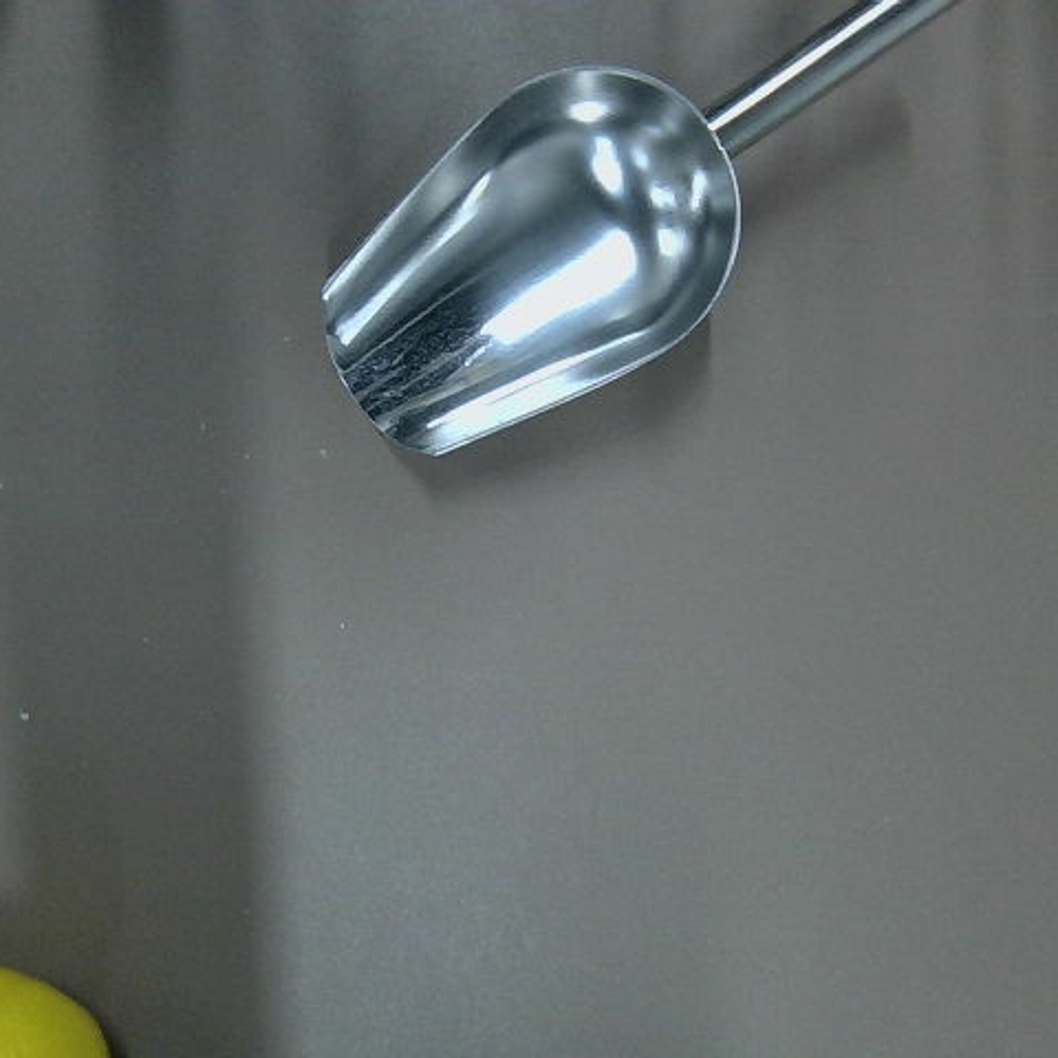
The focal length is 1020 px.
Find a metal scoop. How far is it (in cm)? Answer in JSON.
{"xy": [563, 247], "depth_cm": 34.2}
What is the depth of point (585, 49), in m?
0.363
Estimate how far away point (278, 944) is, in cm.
37.1
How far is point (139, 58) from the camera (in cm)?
35.5
